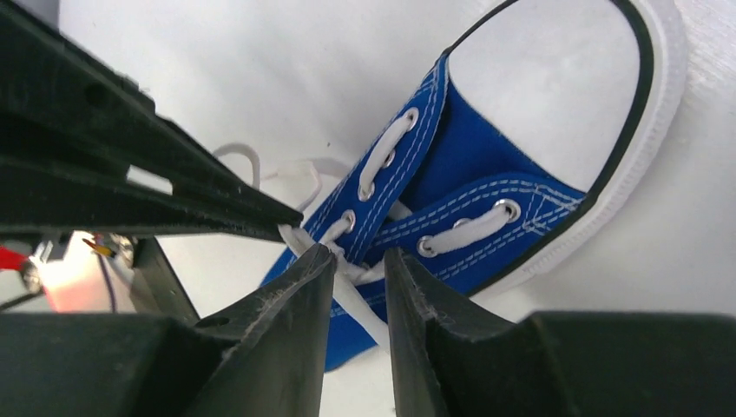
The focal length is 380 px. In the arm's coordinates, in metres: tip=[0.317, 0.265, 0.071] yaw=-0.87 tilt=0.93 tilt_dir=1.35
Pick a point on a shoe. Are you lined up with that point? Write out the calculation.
Shoe: pixel (502, 167)
Spot straight below the gripper: (371, 248)
Gap right in the picture ~ 0.047 m
Gap up in the picture ~ 0.036 m
Picture right, in the arm's axes = (cos(yaw), sin(yaw)) = (cos(-0.87), sin(-0.87)) = (0.645, -0.764)
Picture up, in the arm's axes = (-sin(yaw), cos(yaw)) = (0.764, 0.645)
Move = gap right * picture right + gap up * picture up = 0.047 * (0.645, -0.764) + 0.036 * (0.764, 0.645) = (0.058, -0.013) m
New position = tip + move = (0.317, 0.265) + (0.058, -0.013) = (0.375, 0.252) m
Length of the move = sqrt(0.058**2 + (-0.013)**2) = 0.059 m
Lined up (within 0.02 m)? 0.059 >= 0.02, so no
